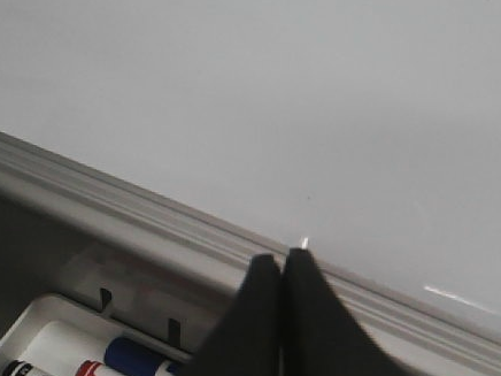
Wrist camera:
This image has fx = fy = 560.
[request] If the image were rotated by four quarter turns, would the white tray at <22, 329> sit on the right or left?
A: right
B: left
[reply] B
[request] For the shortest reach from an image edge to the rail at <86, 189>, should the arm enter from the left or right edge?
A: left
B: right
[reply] A
